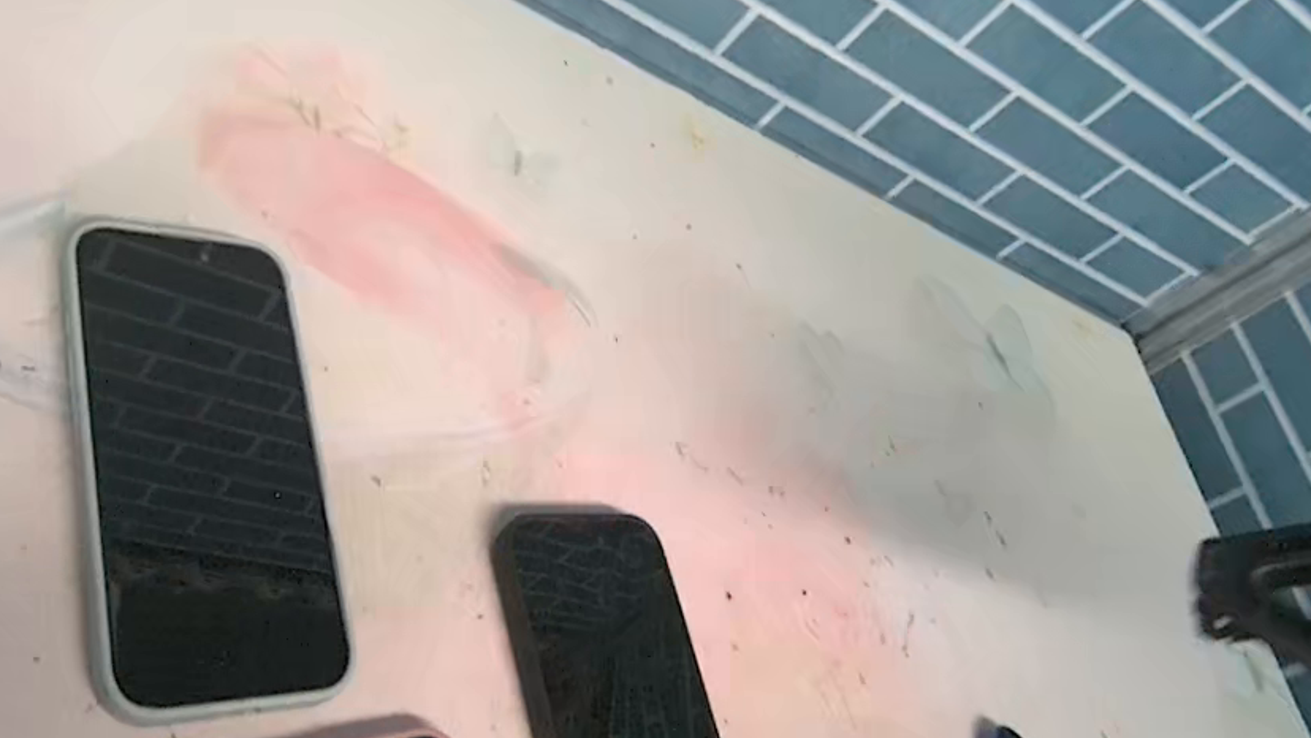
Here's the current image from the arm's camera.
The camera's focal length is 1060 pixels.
Q: Would you be wrong to say the grey-edged phone is in neither the centre nor the left of the picture?
A: yes
Q: Which way should the grey-edged phone be pushed to move it toward the middle of the photo, left or right?
A: right
